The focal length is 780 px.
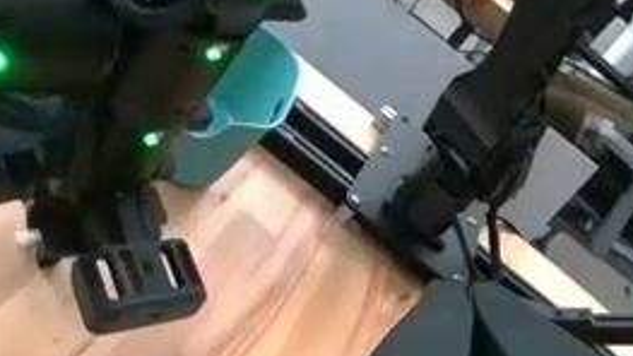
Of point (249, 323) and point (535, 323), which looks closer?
point (535, 323)

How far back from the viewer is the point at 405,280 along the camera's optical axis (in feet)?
2.103

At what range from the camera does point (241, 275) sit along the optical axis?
1.744ft

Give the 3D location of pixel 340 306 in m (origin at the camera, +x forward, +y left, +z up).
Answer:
(0.569, -0.019, -0.094)

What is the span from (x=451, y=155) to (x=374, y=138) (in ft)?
0.551

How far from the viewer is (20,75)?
0.908 feet

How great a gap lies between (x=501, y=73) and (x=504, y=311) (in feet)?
1.600

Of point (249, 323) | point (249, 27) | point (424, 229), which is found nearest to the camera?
point (249, 27)

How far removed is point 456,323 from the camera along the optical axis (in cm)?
8.6

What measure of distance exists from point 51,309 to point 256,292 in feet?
0.466

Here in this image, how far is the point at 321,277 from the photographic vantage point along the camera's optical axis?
0.580 metres

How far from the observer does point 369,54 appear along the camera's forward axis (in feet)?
5.358

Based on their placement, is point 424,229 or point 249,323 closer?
point 249,323

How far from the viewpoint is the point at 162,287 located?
36.0 cm

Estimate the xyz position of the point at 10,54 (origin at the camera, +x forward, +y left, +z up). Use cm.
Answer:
(26.9, 10.0, 4.1)

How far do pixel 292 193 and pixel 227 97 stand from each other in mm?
92

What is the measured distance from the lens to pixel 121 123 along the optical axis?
1.097ft

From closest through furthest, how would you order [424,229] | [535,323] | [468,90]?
[535,323]
[468,90]
[424,229]

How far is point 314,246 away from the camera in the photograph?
1.973 ft

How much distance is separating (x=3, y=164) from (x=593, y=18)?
357 mm

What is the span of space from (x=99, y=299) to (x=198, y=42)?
0.122 metres

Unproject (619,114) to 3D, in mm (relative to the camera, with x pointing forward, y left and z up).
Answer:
(1860, -752, 158)
